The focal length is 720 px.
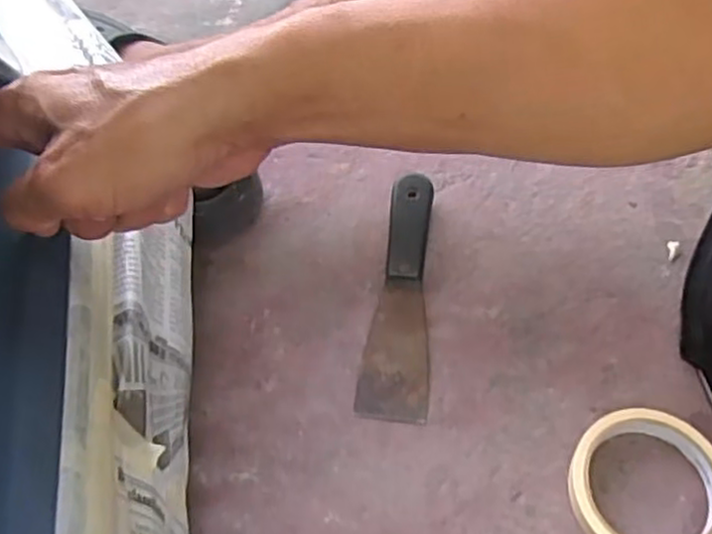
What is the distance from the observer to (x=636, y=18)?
24.8 cm

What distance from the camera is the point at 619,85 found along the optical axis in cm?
25.8

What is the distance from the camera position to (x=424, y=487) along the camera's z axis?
47.2 centimetres

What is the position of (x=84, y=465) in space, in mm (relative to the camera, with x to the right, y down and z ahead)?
(-105, 76, 287)

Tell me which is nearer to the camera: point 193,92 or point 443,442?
point 193,92

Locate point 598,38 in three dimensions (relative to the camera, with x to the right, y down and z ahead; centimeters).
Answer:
(8.7, -8.2, 25.1)

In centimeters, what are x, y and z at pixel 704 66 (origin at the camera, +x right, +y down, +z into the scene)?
(12.6, -7.3, 25.3)

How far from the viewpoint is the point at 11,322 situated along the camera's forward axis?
303 millimetres

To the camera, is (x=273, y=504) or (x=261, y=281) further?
(x=261, y=281)

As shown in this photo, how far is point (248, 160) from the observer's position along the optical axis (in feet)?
1.000

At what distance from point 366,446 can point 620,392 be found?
0.581 ft

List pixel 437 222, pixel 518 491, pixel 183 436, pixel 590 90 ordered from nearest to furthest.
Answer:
1. pixel 590 90
2. pixel 183 436
3. pixel 518 491
4. pixel 437 222

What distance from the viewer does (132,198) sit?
0.903 feet

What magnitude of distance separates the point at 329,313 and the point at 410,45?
306mm

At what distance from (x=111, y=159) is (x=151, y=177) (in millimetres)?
15

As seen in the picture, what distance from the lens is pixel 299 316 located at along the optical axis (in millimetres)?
545

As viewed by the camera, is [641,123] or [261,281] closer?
[641,123]

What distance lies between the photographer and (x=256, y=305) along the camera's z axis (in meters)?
0.552

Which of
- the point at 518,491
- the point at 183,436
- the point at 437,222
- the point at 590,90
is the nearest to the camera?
the point at 590,90

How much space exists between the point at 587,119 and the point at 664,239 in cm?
33.4

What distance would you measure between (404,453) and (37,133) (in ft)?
1.012

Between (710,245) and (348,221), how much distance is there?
0.285 m

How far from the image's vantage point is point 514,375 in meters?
0.509
